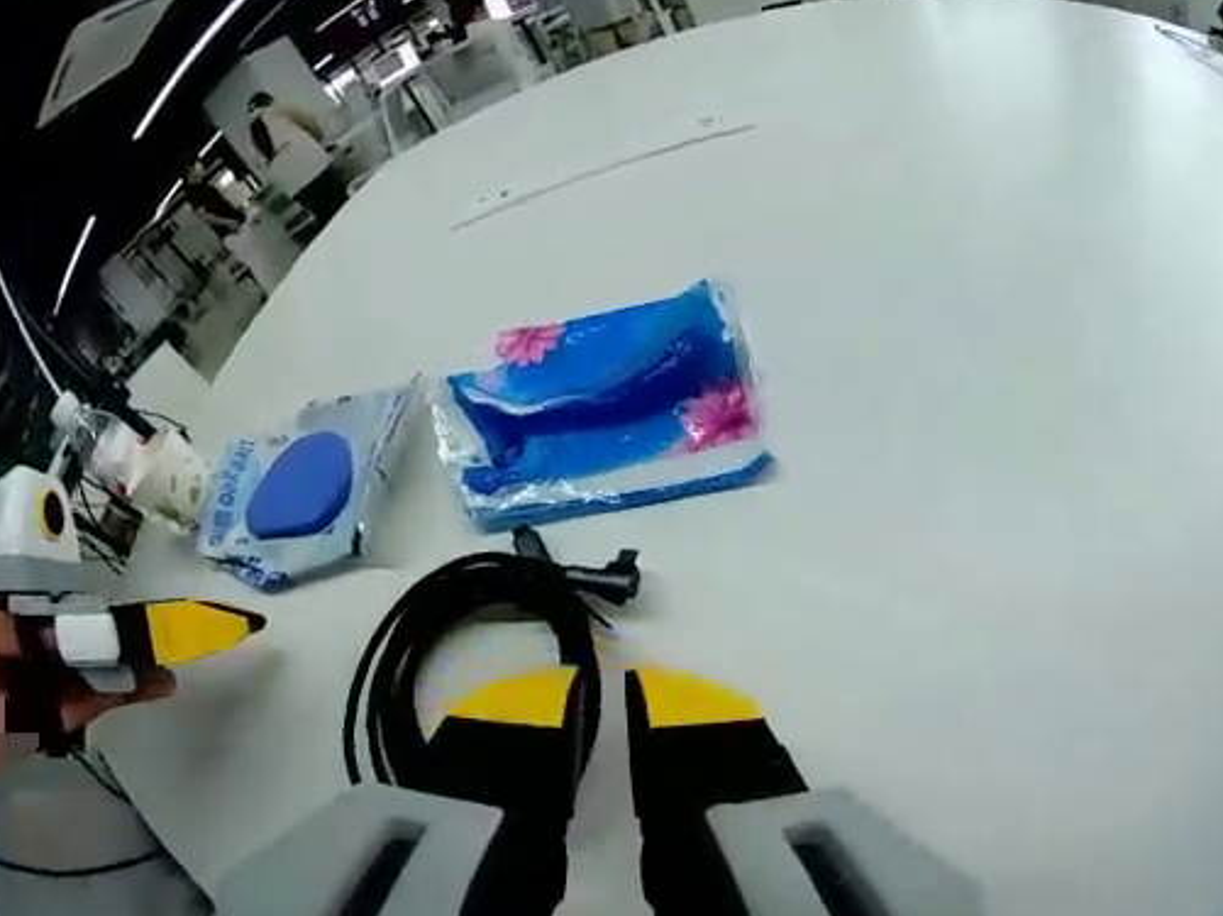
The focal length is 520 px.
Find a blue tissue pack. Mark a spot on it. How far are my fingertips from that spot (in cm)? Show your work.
Where the fingertips would meet: pixel (634, 633), depth ≈ 12.8 cm
Blue tissue pack: pixel (611, 409), depth ≈ 20.7 cm
Forward = object depth − fingertip depth = 20.7 − 12.8 = 7.9 cm
Right of the fingertips ≈ -0.3 cm
Down from the fingertips ≈ -6.1 cm
Straight-line distance = √(forward² + right² + down²) = √(7.9² + (-0.3)² + (-6.1)²) = 10.0 cm
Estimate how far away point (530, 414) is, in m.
0.21
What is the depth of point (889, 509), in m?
0.14
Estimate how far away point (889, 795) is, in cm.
9.3
